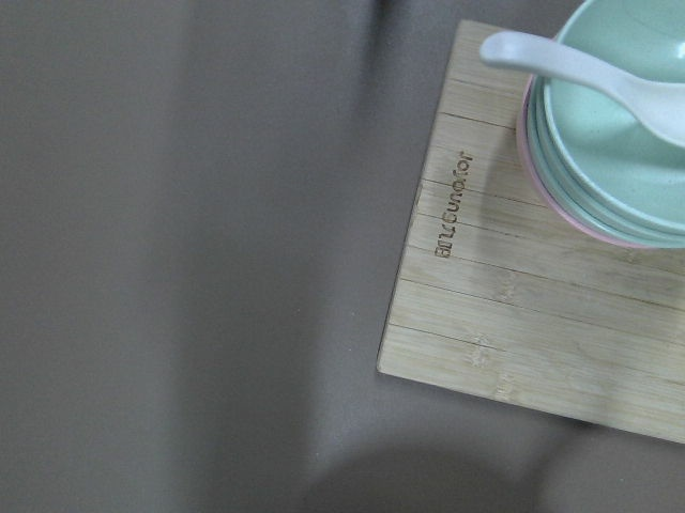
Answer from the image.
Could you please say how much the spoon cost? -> Sorry, the photo can't show that.
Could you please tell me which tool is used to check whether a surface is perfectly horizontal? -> A spirit level.
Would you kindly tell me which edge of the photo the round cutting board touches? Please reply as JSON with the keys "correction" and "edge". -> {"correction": "The cutting board is not round; it has straight sides and corners.", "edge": "right"}
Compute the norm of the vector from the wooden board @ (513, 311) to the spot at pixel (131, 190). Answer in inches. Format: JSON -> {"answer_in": 10.7}
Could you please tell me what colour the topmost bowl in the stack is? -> The topmost bowl is a pale mint green.
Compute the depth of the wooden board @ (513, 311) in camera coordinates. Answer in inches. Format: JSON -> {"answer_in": 12.8}
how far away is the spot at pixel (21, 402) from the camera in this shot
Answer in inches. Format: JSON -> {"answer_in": 13.6}
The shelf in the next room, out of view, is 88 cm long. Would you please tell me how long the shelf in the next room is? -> The shelf in the next room is 88 cm long.
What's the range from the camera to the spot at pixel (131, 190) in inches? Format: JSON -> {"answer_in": 13.5}
